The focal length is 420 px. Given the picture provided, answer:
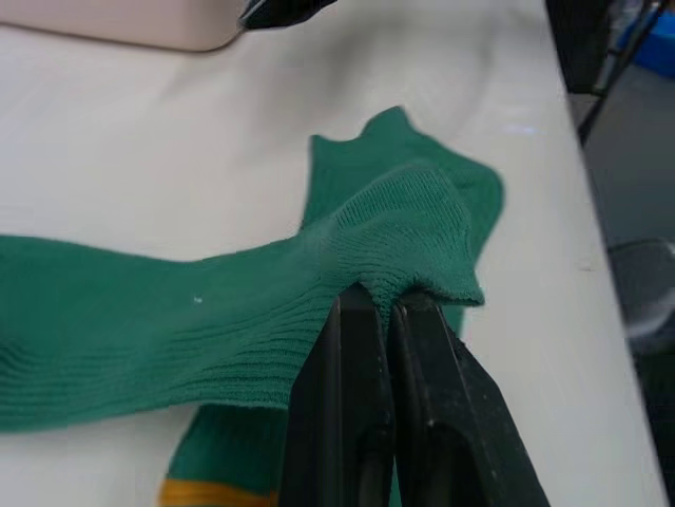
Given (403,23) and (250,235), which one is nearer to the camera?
(250,235)

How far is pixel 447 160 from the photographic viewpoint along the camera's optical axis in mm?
198

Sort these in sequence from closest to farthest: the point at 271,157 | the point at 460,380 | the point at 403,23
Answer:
the point at 460,380, the point at 271,157, the point at 403,23

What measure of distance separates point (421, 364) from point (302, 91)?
0.229 m

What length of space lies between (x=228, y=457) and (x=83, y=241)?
12.9 centimetres

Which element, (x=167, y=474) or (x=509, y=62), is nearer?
(x=167, y=474)

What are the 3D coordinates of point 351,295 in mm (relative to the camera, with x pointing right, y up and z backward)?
(3, -8, -79)

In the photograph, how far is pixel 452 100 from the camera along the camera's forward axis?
0.258m

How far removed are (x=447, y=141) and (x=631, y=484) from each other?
0.174m

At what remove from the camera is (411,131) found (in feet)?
0.698

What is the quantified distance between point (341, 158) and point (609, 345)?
0.446 feet

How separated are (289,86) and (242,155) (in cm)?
7.1

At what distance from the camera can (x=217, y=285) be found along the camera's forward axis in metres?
0.156

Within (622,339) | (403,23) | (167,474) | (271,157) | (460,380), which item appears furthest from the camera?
(403,23)

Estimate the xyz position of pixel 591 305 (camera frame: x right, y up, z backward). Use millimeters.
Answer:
(103, -21, -166)

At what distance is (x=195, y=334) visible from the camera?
129 millimetres

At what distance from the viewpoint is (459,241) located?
114mm

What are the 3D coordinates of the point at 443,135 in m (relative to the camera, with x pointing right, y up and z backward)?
(0.060, 0.067, -0.235)

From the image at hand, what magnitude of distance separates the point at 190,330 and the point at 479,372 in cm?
9.5

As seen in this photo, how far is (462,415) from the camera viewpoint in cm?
5.8

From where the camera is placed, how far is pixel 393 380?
0.223 ft

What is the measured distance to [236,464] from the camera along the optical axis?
0.108m
